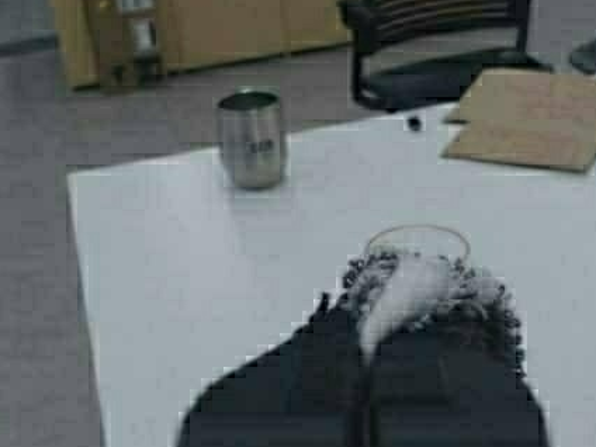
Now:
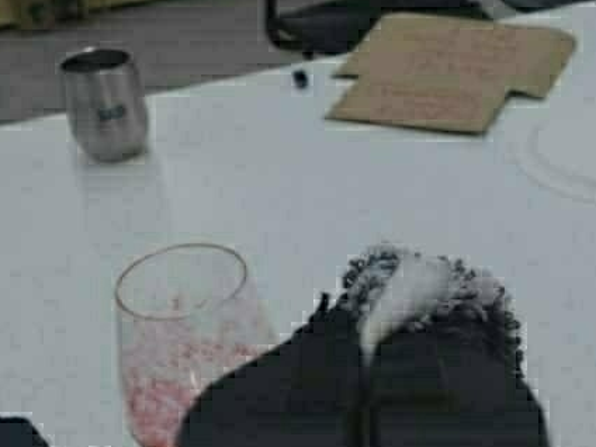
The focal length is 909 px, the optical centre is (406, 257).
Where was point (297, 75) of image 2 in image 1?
[410, 120]
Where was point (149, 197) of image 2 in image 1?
[293, 219]
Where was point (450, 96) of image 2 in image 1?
[553, 139]
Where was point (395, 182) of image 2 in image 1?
[512, 210]
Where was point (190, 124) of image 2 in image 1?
[320, 160]
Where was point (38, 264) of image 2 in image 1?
[204, 272]
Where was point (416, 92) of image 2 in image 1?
[522, 135]
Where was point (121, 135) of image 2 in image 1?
[265, 167]
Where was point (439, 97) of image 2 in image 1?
[543, 140]
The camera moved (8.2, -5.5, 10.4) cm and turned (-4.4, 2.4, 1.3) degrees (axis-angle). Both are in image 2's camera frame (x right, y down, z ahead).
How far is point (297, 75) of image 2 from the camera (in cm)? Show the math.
In image 1: (410, 120)
Lens distortion: small
Without the rotation = (410, 120) rotated by (4.4, -2.4, -1.3) degrees = (368, 48)
Shift in x = 368 − 297 = 71 px
Pixels from centre = 368 − 406 = -38 px
Depth = (focal length × move right − pixels from centre × move ahead) ÷ shift = (909 × 8.2 − (-38) × 10.4) ÷ 71 = (7453.8 − (-395.2)) ÷ 71 = 7849 ÷ 71 = 110.5 cm
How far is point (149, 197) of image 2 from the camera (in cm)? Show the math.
In image 1: (293, 219)
Lens distortion: small
Without the rotation = (293, 219) rotated by (4.4, -2.4, -1.3) degrees = (252, 151)
Shift in x = 252 − 149 = 103 px
Pixels from centre = 252 − 406 = -154 px
Depth = (focal length × move right − pixels from centre × move ahead) ÷ shift = (909 × 8.2 − (-154) × 10.4) ÷ 103 = (7453.8 − (-1601.6)) ÷ 103 = 9055.4 ÷ 103 = 87.9 cm
